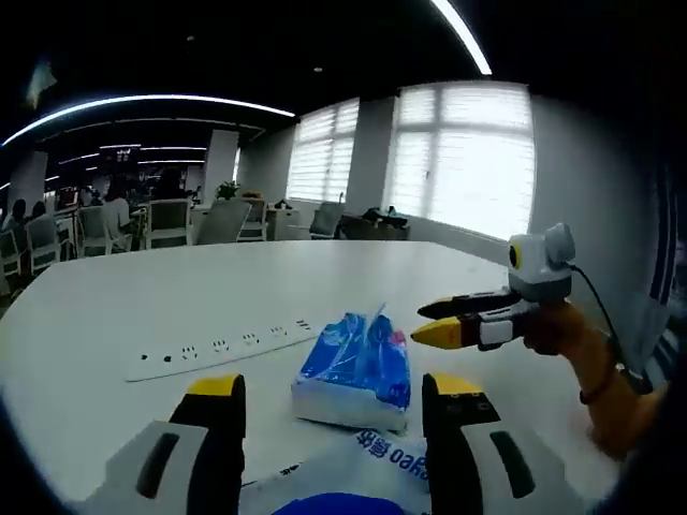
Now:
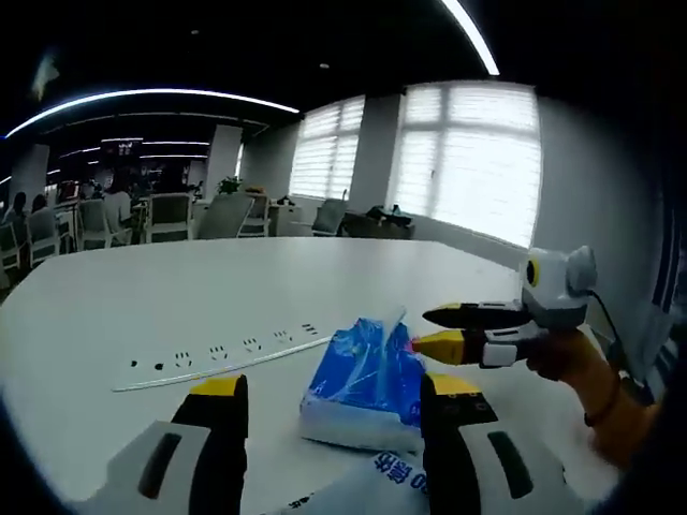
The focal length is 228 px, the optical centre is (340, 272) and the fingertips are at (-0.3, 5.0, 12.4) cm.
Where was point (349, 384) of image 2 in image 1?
[332, 365]
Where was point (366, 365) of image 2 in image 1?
[347, 350]
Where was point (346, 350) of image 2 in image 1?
[333, 340]
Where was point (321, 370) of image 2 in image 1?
[311, 358]
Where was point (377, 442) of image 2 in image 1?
[360, 421]
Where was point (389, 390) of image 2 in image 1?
[367, 371]
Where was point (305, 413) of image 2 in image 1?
[295, 392]
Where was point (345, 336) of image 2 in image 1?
[333, 329]
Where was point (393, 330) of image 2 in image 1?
[374, 322]
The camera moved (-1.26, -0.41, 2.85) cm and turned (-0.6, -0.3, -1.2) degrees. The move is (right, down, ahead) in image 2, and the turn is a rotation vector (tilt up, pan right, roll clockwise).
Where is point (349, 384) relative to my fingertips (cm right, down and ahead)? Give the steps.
Match in image 1: (332, 365)
Lens distortion: too large to triangulate
Estimated depth ≈ 14.4 cm
Right of the camera ≈ 0.6 cm
Down from the camera ≈ 7.7 cm
Offset = (right, down, depth) − fingertips = (0.6, 7.7, 14.4) − (-0.3, 5.0, 12.4) = (0.9, 2.7, 2.0) cm
Between the fingers? no
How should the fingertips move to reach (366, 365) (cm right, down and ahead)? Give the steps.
Match in image 1: (347, 350)
Lens distortion: too large to triangulate
Estimated depth ≈ 16.0 cm
Right of the camera ≈ 2.0 cm
Down from the camera ≈ 7.0 cm
Offset = (right, down, depth) − fingertips = (2.0, 7.0, 16.0) − (-0.3, 5.0, 12.4) = (2.3, 2.0, 3.6) cm
Between the fingers? no
